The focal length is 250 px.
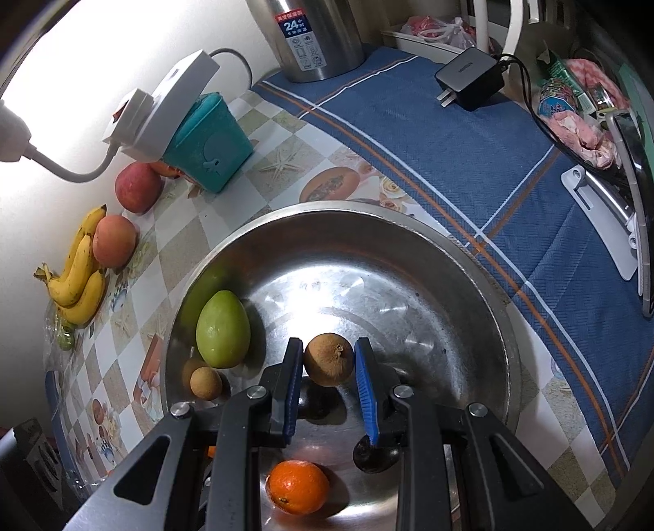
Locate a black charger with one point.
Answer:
[470, 78]

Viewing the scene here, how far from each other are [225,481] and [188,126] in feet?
0.765

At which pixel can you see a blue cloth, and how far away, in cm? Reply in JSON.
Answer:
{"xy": [450, 155], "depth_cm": 16.8}

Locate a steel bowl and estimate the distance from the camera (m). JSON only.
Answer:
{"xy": [482, 286], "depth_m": 0.107}

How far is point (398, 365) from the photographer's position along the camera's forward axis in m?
0.138

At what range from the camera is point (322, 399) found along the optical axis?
5.21 inches

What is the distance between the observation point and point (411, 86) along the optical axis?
207 mm

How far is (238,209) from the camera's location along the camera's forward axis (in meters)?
0.216

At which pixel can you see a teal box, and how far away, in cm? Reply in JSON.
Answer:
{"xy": [213, 143], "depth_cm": 19.1}

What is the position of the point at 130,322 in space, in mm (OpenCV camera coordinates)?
(-227, 49, 224)

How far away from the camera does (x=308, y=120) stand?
8.98 inches

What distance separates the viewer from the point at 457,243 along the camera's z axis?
14.5 cm

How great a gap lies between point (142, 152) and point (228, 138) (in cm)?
8.8

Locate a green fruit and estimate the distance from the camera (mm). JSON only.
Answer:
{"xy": [223, 329], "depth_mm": 147}

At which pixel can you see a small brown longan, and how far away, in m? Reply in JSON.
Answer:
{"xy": [207, 383], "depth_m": 0.153}

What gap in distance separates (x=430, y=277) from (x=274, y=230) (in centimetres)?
10.1

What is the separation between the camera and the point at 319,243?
16.2 centimetres

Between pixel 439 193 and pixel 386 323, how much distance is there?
4.03 inches

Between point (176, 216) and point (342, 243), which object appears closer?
point (342, 243)

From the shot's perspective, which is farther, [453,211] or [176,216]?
[176,216]

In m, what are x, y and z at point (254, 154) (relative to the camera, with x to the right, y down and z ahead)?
(-0.077, -0.136, 0.237)

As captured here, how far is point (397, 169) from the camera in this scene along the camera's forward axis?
0.586 ft

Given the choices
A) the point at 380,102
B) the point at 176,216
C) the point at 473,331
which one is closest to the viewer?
the point at 473,331
